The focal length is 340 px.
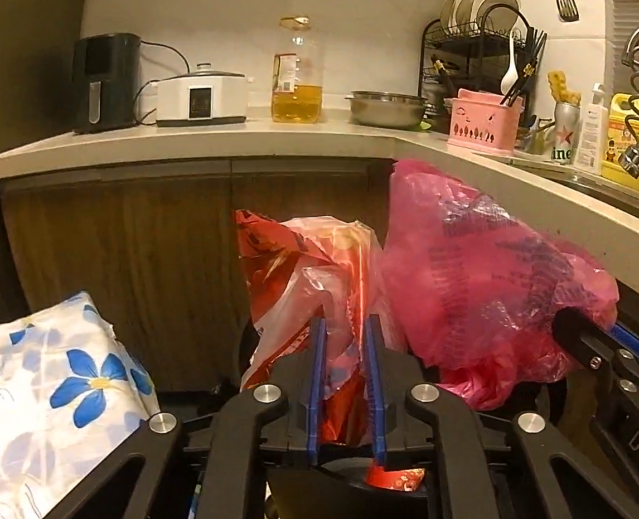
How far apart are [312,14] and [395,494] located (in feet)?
4.357

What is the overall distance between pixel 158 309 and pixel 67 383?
21.64 inches

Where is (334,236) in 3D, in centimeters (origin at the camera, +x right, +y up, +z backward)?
(0.6, 1.0, -14.0)

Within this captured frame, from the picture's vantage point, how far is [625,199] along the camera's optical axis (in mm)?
522

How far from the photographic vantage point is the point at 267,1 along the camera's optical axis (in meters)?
0.962

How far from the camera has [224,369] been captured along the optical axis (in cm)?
89.2

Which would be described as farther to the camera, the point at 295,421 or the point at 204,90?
the point at 204,90

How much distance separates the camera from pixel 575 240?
26.9cm

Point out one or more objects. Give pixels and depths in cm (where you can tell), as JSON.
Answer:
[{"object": "pink caddy", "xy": [487, 120], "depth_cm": 63.1}, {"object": "dark air fryer", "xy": [106, 82], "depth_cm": 76.1}, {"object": "oil bottle", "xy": [297, 72], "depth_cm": 91.1}, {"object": "steel bowl", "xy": [387, 108], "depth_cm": 99.3}, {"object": "red-and-clear plastic bag", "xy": [305, 281]}, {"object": "white cooker", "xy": [201, 98], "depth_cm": 79.2}]

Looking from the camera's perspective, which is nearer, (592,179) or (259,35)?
(592,179)

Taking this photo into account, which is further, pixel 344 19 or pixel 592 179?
pixel 344 19

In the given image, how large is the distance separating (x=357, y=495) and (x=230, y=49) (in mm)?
1257

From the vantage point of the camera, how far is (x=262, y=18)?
0.988 m

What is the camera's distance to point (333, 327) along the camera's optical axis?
122 mm

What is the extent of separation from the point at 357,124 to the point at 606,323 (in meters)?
1.103

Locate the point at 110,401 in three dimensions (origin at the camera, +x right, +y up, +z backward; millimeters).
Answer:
(-185, -125, -242)

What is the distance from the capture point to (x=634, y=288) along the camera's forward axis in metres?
0.200

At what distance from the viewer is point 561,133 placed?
732 mm
